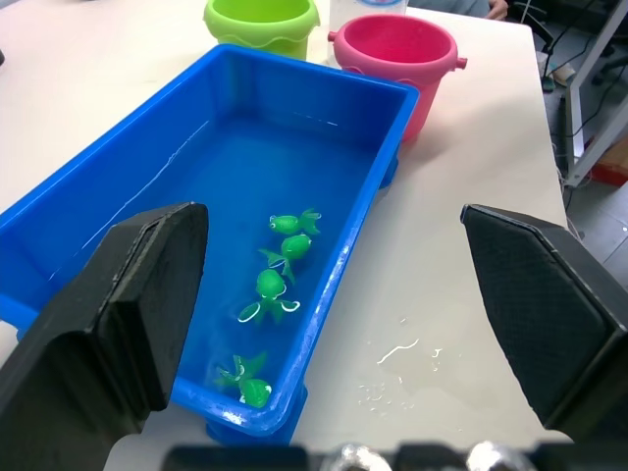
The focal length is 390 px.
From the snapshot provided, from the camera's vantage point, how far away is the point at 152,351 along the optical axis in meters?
0.063

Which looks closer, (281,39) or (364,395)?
(364,395)

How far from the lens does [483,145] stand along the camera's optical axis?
0.394m

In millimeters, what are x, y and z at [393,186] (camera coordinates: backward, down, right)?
(-342, -42, 71)

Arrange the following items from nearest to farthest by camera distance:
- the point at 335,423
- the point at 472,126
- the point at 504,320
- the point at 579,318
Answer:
the point at 579,318
the point at 504,320
the point at 335,423
the point at 472,126

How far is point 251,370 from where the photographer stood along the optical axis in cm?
21.7

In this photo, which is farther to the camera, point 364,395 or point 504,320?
point 364,395

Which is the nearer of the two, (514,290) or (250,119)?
(514,290)

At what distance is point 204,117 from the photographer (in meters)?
0.347

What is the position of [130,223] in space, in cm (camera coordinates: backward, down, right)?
(-7.2, -0.2, -3.5)

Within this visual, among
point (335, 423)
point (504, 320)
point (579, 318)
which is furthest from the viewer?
point (335, 423)

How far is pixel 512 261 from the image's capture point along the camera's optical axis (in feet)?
0.254

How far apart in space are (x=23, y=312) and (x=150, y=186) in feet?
0.456

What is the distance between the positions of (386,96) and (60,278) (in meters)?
0.279

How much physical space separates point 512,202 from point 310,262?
0.197 m

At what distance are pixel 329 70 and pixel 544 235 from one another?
30.1 cm

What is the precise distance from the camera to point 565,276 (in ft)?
0.208

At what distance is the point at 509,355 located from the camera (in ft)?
0.267

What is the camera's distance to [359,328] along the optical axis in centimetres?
24.2

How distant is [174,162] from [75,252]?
10.8cm

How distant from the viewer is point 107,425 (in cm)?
6.2

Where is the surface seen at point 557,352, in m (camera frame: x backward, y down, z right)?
(-0.065, 0.020, 0.042)

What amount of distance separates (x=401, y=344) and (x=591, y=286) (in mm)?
189
